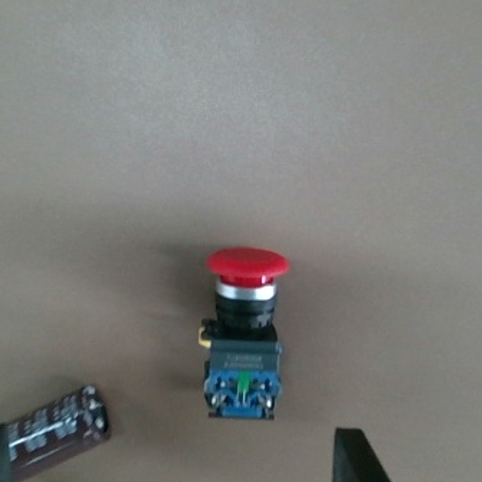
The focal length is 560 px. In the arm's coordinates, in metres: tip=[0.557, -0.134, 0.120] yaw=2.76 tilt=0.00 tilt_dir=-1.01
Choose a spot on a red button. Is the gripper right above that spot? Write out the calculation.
Red button: pixel (248, 324)
Going straight down, the gripper lands at: (190, 327)
Gap right in the picture: about 0.028 m
Gap up in the picture: about 0.008 m
Picture right, in the arm's axes = (cos(yaw), sin(yaw)) = (cos(2.76), sin(2.76)) = (-0.928, 0.372)
Picture up, in the arm's axes = (-sin(yaw), cos(yaw)) = (-0.372, -0.928)
Move = gap right * picture right + gap up * picture up = 0.028 * (-0.928, 0.372) + 0.008 * (-0.372, -0.928) = (-0.029, 0.003) m
New position = tip + move = (0.557, -0.134) + (-0.029, 0.003) = (0.528, -0.131) m
Length of the move = sqrt((-0.029)^2 + 0.003^2) = 0.029 m
Lined up (within 0.02 m)? 0.029 >= 0.02, so no
